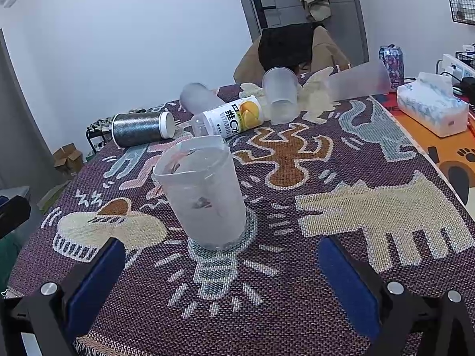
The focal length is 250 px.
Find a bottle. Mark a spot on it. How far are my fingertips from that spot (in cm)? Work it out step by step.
Where the fingertips would meet: at (222, 234), depth: about 12.9 cm
Bottle: at (237, 116), depth: about 43.9 cm
Ahead = object depth - fingertip depth = 43.9 - 12.9 = 31.0 cm
Right of the fingertips: about 2.9 cm
Down from the fingertips: about -12.9 cm
Distance = sqrt(ahead^2 + right^2 + down^2) = sqrt(31.0^2 + 2.9^2 + (-12.9)^2) = 33.7 cm
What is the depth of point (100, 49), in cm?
178.4
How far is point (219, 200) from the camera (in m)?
0.207
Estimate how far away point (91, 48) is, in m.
1.781
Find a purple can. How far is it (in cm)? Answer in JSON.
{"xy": [390, 55], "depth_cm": 42.4}
